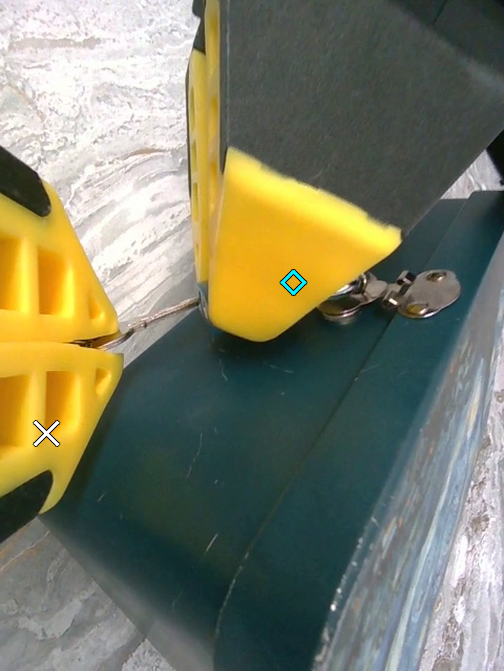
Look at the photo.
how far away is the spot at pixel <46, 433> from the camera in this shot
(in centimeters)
Close to 6.6 centimetres.
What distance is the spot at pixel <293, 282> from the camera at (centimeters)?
8.3 centimetres, roughly.
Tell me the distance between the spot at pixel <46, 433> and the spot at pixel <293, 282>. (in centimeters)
About 5.2 centimetres apart.
